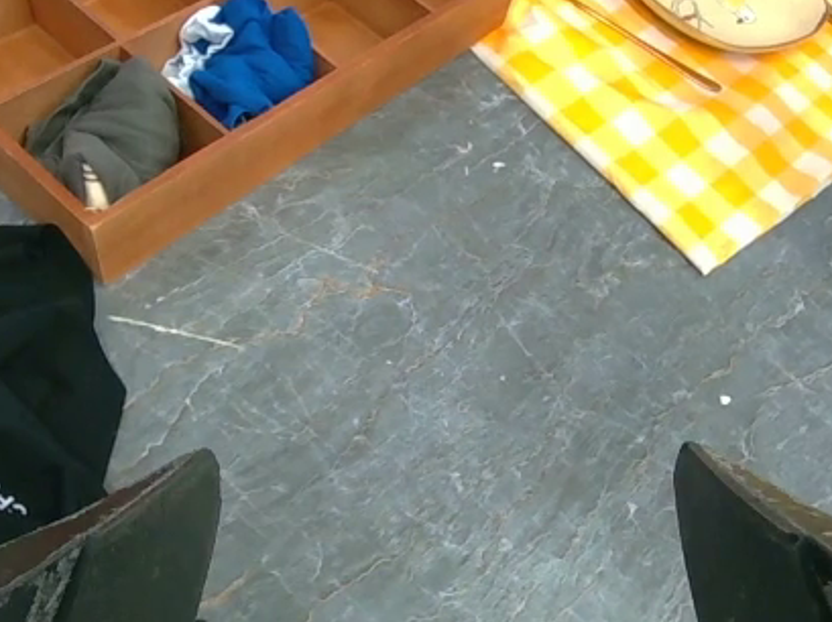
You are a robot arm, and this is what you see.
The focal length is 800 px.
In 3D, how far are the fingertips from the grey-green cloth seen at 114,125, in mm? approx 332 millimeters
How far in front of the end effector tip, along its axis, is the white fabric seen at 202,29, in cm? Something like 34.8 centimeters.
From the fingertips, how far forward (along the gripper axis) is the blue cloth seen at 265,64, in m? 0.326 meters.
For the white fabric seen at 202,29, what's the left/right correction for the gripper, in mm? It comes to 139 millimeters left.
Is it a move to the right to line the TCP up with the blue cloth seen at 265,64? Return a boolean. False
